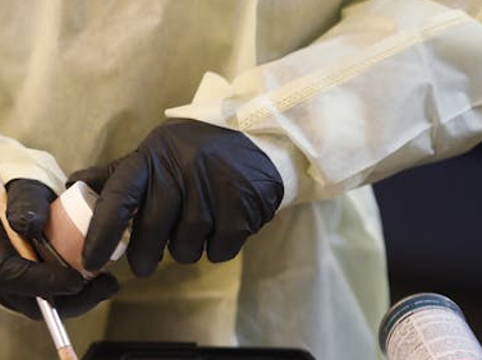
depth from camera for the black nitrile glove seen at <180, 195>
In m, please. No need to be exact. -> Maybe 1.05 metres.
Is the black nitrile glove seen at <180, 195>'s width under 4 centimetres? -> No
